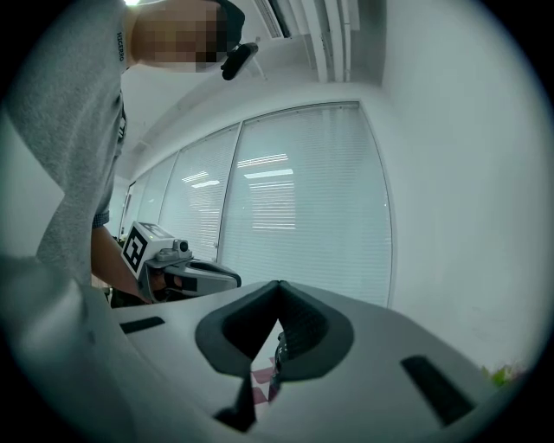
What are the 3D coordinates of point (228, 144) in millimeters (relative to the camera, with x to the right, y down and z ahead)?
(-450, -693, 1073)

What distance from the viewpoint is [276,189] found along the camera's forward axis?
816 mm

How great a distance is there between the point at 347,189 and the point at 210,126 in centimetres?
162.0

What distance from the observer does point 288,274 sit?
688mm

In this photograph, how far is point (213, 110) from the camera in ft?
4.444

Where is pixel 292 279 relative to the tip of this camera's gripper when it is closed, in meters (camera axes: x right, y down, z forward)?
(0.086, 0.271, 0.571)

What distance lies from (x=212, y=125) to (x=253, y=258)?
5.163 ft

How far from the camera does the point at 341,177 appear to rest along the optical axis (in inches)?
27.35

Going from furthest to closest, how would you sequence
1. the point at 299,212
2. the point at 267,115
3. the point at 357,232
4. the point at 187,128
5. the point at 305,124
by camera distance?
the point at 187,128 → the point at 267,115 → the point at 305,124 → the point at 299,212 → the point at 357,232

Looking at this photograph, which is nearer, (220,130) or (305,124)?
(305,124)

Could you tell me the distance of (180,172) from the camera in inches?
50.79

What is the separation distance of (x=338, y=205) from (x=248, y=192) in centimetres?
58.4

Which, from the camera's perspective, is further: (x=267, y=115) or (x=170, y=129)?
(x=170, y=129)

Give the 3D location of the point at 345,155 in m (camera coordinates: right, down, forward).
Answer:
(0.421, -0.400, 0.709)

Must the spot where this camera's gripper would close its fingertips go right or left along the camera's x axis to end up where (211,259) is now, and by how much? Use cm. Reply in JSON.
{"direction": "left", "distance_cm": 46.9}

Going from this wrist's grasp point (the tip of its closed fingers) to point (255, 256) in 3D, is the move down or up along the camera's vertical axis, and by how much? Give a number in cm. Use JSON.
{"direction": "down", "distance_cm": 17.0}

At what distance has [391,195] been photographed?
1.861 ft

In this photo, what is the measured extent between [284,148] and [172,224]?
1.277 meters

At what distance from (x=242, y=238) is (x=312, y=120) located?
100.6 centimetres

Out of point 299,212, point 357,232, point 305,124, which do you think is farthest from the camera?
point 305,124

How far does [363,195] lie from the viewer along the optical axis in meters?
0.634

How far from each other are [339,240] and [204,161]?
1362 mm

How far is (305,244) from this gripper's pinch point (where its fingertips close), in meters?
0.612

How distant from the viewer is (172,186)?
1288 millimetres

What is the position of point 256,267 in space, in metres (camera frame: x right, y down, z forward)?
(-0.127, 0.289, 0.756)

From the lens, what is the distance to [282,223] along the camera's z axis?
75.8cm

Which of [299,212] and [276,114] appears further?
[276,114]
